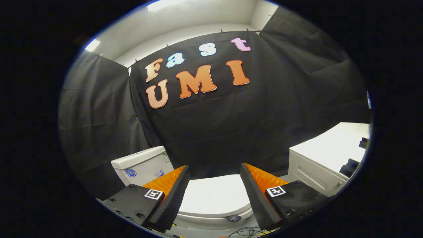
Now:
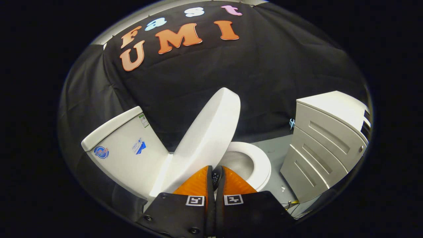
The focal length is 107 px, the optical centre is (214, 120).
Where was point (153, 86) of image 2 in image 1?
[174, 127]
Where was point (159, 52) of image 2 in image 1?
[180, 96]
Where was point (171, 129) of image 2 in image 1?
[187, 166]
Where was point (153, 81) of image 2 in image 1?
[174, 122]
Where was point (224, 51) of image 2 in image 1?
[237, 99]
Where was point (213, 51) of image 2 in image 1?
[227, 99]
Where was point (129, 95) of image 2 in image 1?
[154, 129]
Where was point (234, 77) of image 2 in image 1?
[245, 124]
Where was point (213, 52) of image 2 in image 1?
[227, 100]
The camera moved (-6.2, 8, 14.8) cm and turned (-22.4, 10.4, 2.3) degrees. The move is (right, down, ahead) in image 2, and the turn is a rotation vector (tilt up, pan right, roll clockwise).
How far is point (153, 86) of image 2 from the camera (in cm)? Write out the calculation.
In image 1: (174, 127)
Lens distortion: too large to triangulate
Estimated depth ~ 97.5 cm
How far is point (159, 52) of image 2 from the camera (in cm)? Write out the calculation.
In image 1: (180, 96)
Lens distortion: too large to triangulate
Estimated depth ~ 76.2 cm
